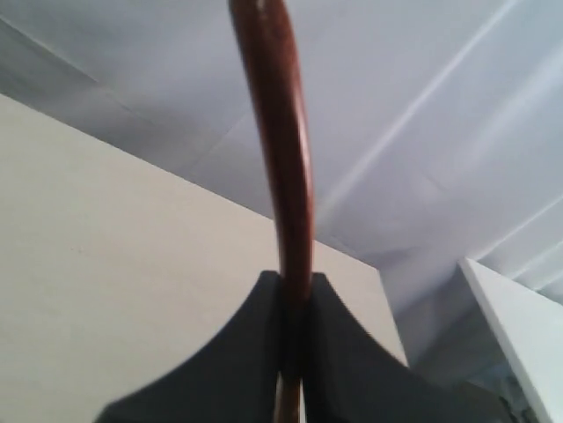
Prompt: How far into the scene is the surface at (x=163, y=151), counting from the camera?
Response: 916 millimeters.

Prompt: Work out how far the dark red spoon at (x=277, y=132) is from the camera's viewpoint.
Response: 76 millimeters.

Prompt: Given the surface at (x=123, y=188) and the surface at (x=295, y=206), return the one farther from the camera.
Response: The surface at (x=123, y=188).

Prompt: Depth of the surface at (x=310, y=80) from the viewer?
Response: 837 millimeters.

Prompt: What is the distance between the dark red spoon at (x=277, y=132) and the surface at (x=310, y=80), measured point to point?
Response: 791 millimeters.

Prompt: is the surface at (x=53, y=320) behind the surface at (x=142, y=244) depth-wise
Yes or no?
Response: No.

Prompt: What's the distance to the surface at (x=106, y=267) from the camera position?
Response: 466 millimeters.

